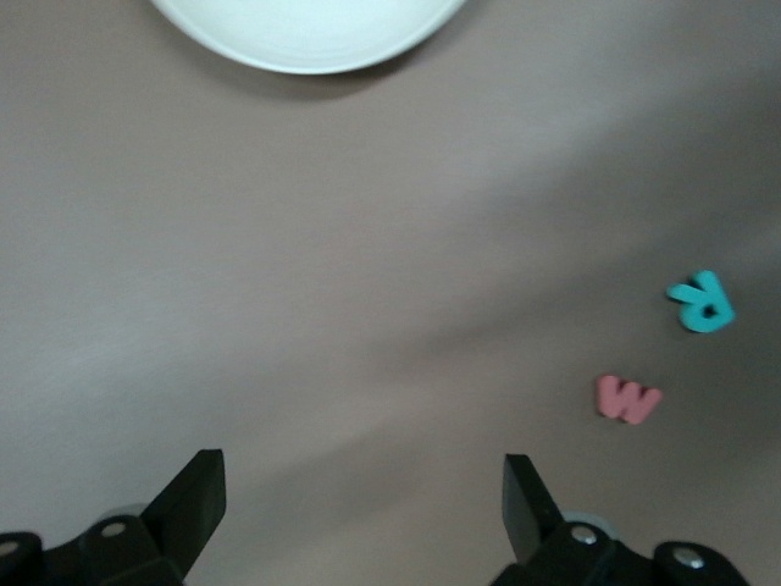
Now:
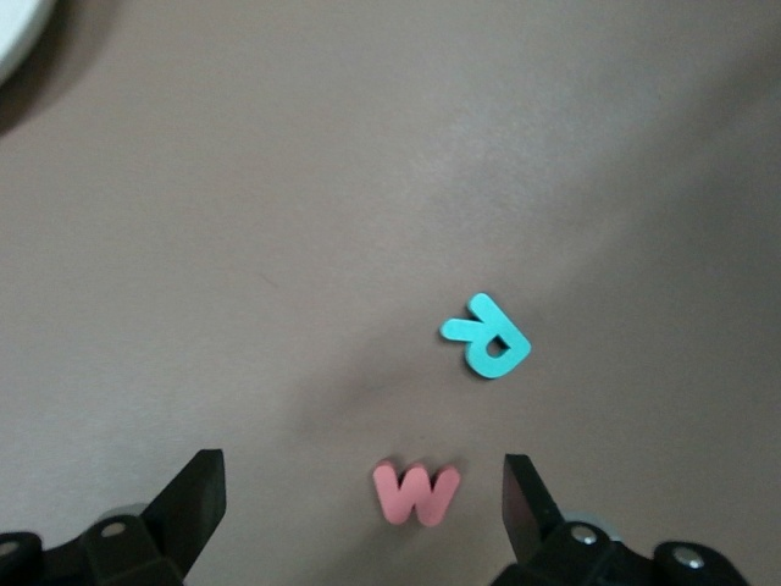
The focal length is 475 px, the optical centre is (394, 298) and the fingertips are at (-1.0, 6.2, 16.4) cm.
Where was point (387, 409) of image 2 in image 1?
[616, 338]
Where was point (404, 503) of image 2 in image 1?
[618, 404]
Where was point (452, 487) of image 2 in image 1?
[654, 401]
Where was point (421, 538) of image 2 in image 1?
[626, 431]
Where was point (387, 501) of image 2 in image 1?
[606, 400]
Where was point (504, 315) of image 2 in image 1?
[722, 290]
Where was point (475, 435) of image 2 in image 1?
[676, 369]
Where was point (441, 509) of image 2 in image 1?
[643, 414]
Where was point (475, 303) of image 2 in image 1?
[701, 276]
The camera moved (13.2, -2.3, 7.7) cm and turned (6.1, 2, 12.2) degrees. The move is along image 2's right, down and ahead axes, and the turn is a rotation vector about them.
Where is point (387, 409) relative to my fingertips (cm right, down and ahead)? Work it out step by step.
Match in image 1: (616, 338)
Lens distortion: small
Corrected for the turn = (616, 338) rotated by (-6.1, -2, -12.2) degrees = (607, 342)
Parallax in x = 607 - 387 = 220 px
Pixels from centre = 607 - 394 = 213 px
Depth = (focal length · move right - pixels from centre · move ahead) / parallax = (475 · 13.2 - 213 · 7.7) / 220 = (6270 - 1640.1) / 220 = 4629.9 / 220 = 21.0 cm
Right of the camera = (x - centre x) · depth / focal length = (387 - 394) · 21.0 / 475 = -0.3 cm
Down from the camera = (y - centre y) · depth / focal length = (409 - 298) · 21.0 / 475 = 4.9 cm
From the fingertips = (right, down, depth) - fingertips = (-0.3, 4.9, 21.0) - (-1.0, 6.2, 16.4) = (0.7, -1.3, 4.6) cm
Between the fingers? no
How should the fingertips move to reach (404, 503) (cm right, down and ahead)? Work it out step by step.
Match in image 1: (618, 404)
Lens distortion: small
Corrected for the turn = (618, 404) rotated by (-6.1, -2, -12.2) degrees = (626, 407)
Parallax in x = 626 - 404 = 222 px
Pixels from centre = 626 - 394 = 232 px
Depth = (focal length · move right - pixels from centre · move ahead) / parallax = (475 · 13.2 - 232 · 7.7) / 222 = (6270 - 1786.4) / 222 = 4483.6 / 222 = 20.2 cm
Right of the camera = (x - centre x) · depth / focal length = (404 - 394) · 20.2 / 475 = 0.4 cm
Down from the camera = (y - centre y) · depth / focal length = (503 - 298) · 20.2 / 475 = 8.7 cm
From the fingertips = (right, down, depth) - fingertips = (0.4, 8.7, 20.2) - (-1.0, 6.2, 16.4) = (1.4, 2.5, 3.8) cm
Between the fingers? no
